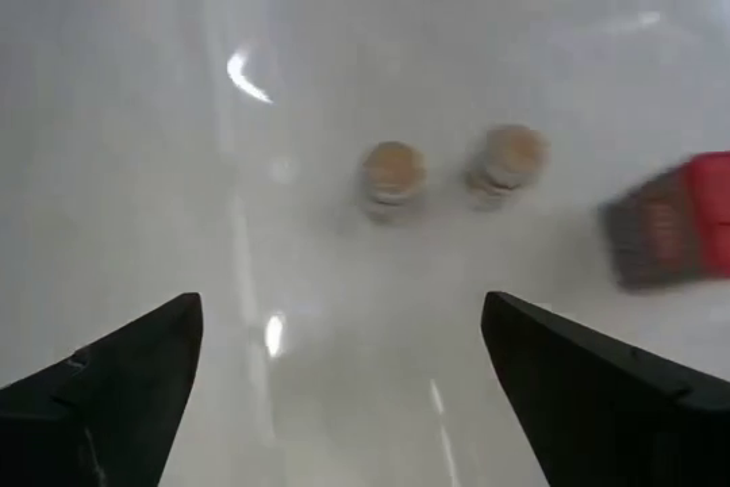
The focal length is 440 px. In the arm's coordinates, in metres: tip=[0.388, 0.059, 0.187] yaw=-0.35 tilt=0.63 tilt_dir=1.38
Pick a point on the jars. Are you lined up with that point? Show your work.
Jars: at (395, 172)
Where the gripper would land if lowered vertically: (362, 344)
Gap right in the image ≈ 0.022 m
Gap up in the image ≈ 0.096 m
Image right, in the arm's axes = (cos(yaw), sin(yaw)) = (cos(-0.35), sin(-0.35)) = (0.939, -0.343)
Image up, in the arm's axes = (-sin(yaw), cos(yaw)) = (0.343, 0.939)
Move = gap right × image right + gap up × image up = 0.022 × (0.939, -0.343) + 0.096 × (0.343, 0.939) = (0.054, 0.083) m
New position = tip + move = (0.388, 0.059) + (0.054, 0.083) = (0.442, 0.142) m
Distance to move = √(0.054² + 0.083²) = 0.099 m
Lined up (within 0.02 m)? 0.099 ≥ 0.02, so no
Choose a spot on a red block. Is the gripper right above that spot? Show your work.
Red block: at (679, 215)
Where the gripper would land if lowered vertically: (362, 344)
Gap right in the image ≈ 0.174 m
Gap up in the image ≈ 0.066 m
Image right, in the arm's axes = (cos(yaw), sin(yaw)) = (cos(-0.35), sin(-0.35)) = (0.939, -0.343)
Image up, in the arm's axes = (-sin(yaw), cos(yaw)) = (0.343, 0.939)
Move = gap right × image right + gap up × image up = 0.174 × (0.939, -0.343) + 0.066 × (0.343, 0.939) = (0.186, 0.002) m
New position = tip + move = (0.388, 0.059) + (0.186, 0.002) = (0.574, 0.061) m
Distance to move = √(0.186² + 0.002²) = 0.186 m
Lined up (within 0.02 m)? 0.186 ≥ 0.02, so no
